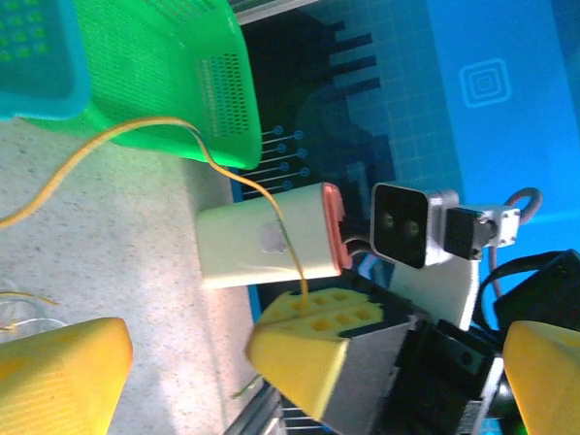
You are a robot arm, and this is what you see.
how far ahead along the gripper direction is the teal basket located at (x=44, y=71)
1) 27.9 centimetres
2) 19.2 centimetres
2)
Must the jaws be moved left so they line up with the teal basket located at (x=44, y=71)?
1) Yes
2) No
1)
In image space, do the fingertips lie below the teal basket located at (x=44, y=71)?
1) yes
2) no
1)
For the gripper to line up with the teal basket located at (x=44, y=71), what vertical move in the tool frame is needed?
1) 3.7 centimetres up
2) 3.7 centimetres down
1)
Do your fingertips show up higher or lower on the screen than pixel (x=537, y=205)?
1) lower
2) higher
1)
